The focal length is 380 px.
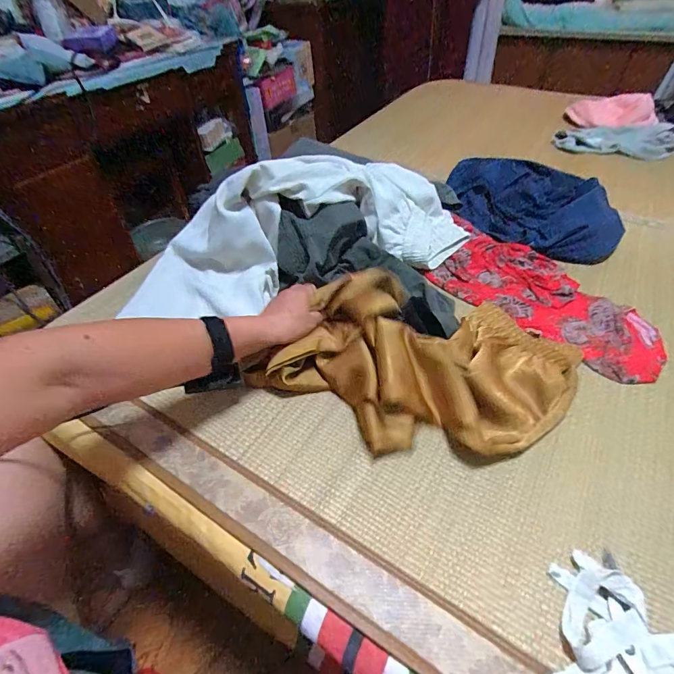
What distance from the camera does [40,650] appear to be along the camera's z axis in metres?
0.272

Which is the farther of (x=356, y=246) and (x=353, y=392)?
(x=356, y=246)

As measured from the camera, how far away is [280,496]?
0.439 metres

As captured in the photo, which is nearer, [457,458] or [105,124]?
[457,458]

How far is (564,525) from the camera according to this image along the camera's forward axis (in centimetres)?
40.6

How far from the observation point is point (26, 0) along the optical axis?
105.1cm

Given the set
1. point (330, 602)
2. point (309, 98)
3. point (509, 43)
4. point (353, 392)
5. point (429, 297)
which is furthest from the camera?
point (509, 43)

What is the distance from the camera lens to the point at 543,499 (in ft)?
1.392

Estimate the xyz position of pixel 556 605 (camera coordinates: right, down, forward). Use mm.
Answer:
(207, 252, 361)

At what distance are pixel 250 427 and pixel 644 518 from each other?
0.455 m

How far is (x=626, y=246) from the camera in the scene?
2.416ft

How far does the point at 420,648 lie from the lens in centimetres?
34.0

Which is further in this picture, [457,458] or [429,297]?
[429,297]

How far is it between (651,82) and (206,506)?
9.538ft

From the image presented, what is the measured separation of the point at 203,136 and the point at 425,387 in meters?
1.475

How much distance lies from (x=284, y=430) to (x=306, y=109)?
185.9 cm

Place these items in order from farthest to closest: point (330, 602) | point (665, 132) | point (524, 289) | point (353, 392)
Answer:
point (665, 132) > point (524, 289) > point (353, 392) > point (330, 602)

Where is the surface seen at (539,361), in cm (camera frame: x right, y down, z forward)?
(27.0, 3.3, 51.3)

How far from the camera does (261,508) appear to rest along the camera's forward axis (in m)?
0.428

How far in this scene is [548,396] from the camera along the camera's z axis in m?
0.484

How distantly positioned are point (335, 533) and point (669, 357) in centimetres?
52.9

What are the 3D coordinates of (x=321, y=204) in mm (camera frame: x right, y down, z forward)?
(-25, -220, 637)

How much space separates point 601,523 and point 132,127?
4.843 ft
